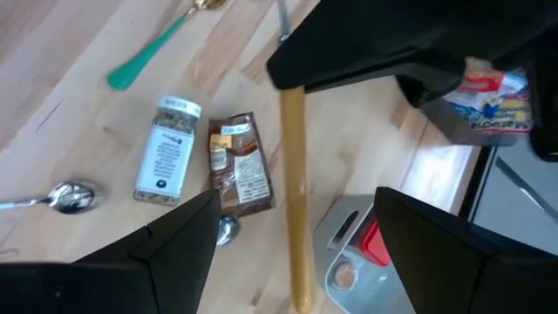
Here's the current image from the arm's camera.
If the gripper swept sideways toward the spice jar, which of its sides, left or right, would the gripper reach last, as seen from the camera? left
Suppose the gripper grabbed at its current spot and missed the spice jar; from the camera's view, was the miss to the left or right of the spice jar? right
